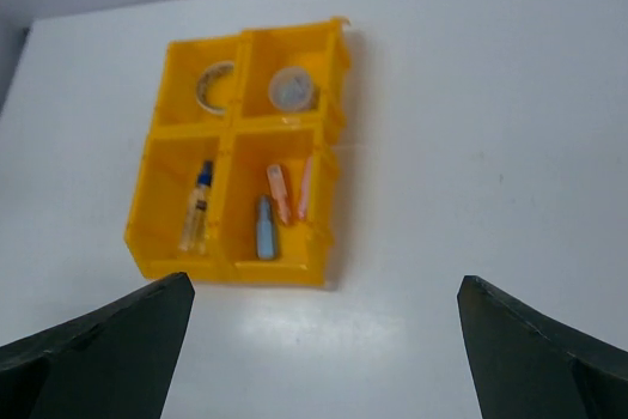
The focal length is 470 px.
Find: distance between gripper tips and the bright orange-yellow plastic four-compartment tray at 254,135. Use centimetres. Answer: ~43.4 cm.
